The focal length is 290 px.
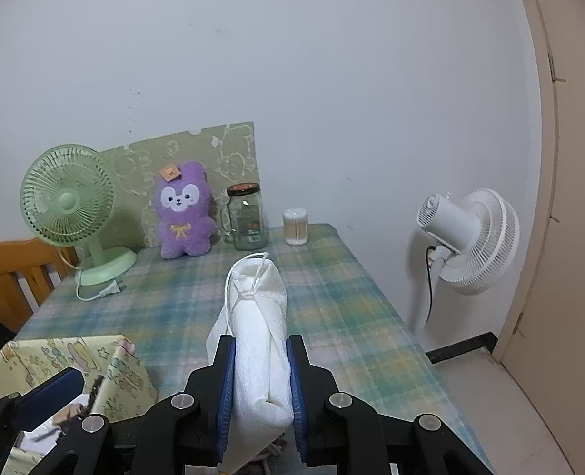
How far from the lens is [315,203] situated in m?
0.761

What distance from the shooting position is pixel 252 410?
3.29 inches

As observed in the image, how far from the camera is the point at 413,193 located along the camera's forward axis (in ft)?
2.615

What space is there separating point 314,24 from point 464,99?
0.486 meters

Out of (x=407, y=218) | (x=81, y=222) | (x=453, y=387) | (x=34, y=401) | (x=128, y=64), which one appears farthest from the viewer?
(x=453, y=387)

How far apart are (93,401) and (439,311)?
3.678 feet

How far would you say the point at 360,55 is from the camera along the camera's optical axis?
63.5cm

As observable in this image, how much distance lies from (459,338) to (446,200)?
794 mm

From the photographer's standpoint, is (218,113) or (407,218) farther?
(407,218)

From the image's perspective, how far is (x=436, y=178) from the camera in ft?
2.594

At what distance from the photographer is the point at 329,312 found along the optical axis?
42.7cm

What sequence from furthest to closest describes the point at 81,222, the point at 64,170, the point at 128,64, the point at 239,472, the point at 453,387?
the point at 453,387 → the point at 128,64 → the point at 81,222 → the point at 64,170 → the point at 239,472

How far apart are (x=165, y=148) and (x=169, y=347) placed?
48.6 centimetres

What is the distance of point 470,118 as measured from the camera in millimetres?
737

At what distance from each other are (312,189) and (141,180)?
435 mm

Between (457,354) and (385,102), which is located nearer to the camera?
(385,102)

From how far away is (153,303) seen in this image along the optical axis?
47.0 cm

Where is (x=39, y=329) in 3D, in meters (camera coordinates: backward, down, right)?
(-0.388, 0.165, -0.487)

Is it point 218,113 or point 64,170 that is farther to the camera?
point 218,113

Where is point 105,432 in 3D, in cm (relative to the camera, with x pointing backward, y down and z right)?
(-5.1, 4.9, -4.7)

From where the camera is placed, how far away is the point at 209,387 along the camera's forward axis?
0.079m

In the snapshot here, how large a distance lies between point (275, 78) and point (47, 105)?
0.607 metres

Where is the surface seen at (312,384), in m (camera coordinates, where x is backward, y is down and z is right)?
(-0.085, 0.046, 0.007)
